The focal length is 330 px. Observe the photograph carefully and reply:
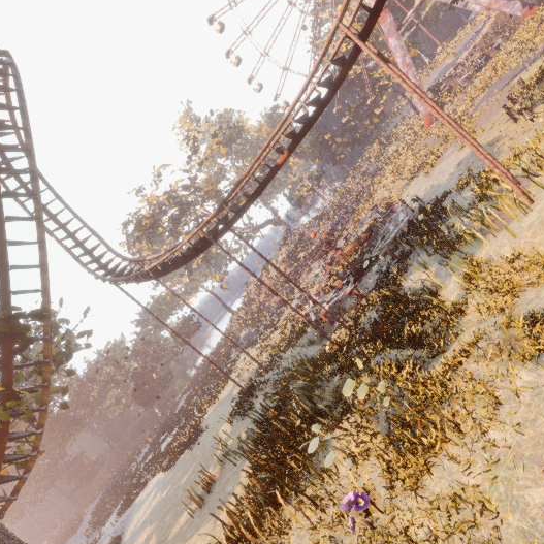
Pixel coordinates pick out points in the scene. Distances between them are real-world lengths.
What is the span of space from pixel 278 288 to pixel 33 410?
43.2m

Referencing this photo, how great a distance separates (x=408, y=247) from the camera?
1831 cm

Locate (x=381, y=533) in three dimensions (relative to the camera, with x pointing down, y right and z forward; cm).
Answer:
(519, 218, 653)

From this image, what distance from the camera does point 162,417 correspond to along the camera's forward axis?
5969 centimetres

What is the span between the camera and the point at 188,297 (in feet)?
248

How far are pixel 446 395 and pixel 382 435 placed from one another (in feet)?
7.46

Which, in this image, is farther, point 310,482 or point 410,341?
point 410,341

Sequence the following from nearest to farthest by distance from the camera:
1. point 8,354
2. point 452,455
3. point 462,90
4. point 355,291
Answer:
point 452,455, point 8,354, point 355,291, point 462,90

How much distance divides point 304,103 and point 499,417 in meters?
12.4

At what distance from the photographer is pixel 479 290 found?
37.3ft

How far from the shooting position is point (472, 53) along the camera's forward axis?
152ft

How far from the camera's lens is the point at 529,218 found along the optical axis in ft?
36.3

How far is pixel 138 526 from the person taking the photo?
22587 mm

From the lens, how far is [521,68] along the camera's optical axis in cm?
2961

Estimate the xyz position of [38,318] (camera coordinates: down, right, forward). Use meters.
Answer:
(1.66, -8.34, 11.96)

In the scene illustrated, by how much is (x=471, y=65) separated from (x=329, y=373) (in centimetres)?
4950

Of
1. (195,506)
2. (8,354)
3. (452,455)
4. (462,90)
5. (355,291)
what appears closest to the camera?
(452,455)

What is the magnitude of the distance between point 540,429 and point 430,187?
2353 centimetres

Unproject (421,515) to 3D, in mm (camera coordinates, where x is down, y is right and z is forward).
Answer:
(4408, 2715, 5942)

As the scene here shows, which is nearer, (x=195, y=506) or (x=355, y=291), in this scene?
(x=195, y=506)

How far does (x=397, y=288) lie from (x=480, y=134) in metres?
15.9

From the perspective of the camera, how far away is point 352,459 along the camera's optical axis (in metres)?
8.67
